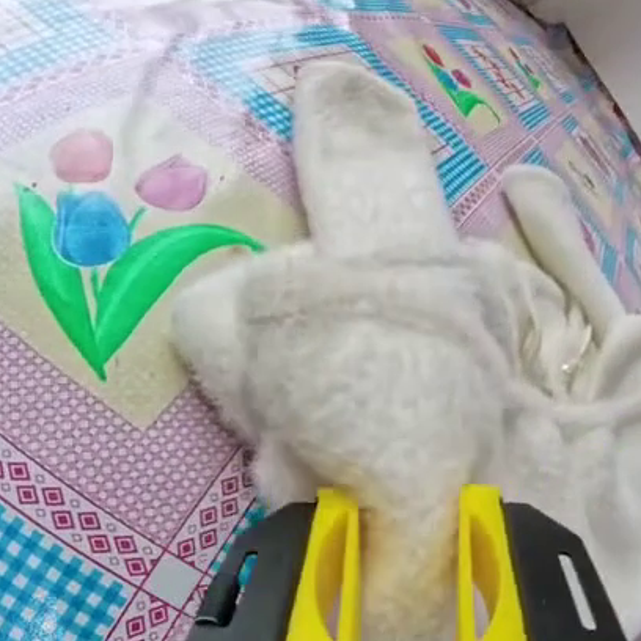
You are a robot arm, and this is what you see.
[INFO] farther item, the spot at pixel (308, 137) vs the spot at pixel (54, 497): The spot at pixel (308, 137).
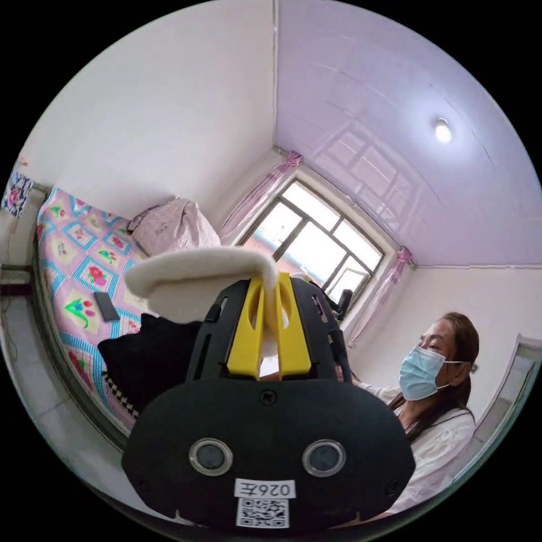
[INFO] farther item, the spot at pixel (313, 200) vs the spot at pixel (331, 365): The spot at pixel (313, 200).
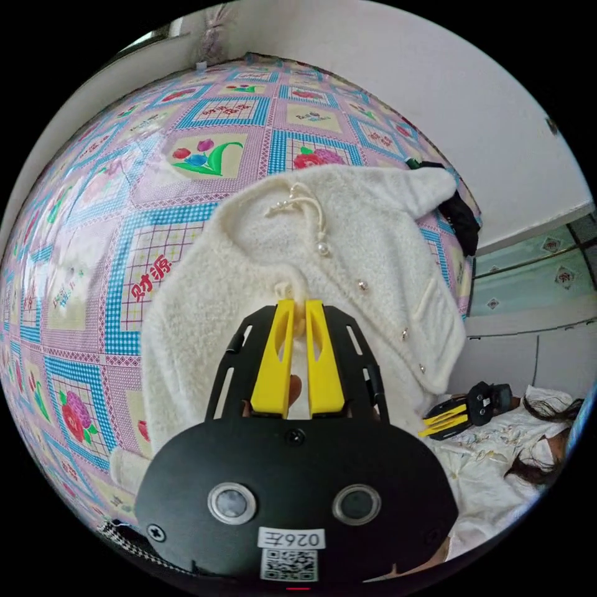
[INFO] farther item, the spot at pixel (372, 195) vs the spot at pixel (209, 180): The spot at pixel (372, 195).
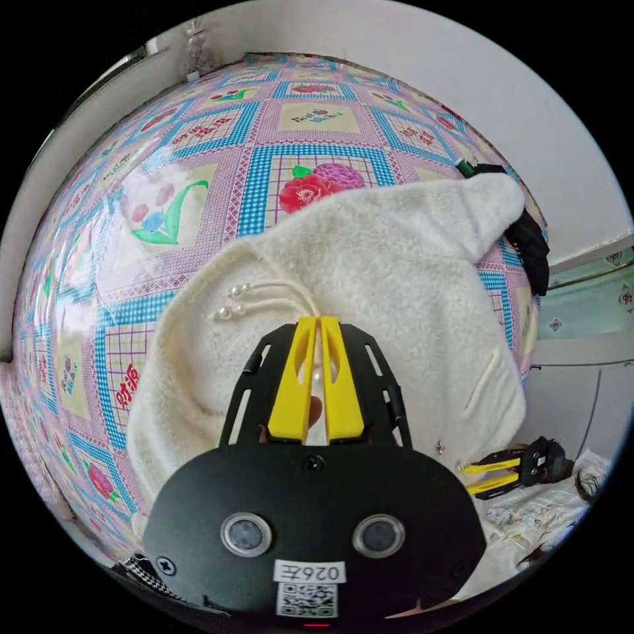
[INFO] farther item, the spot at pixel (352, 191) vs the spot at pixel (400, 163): The spot at pixel (400, 163).
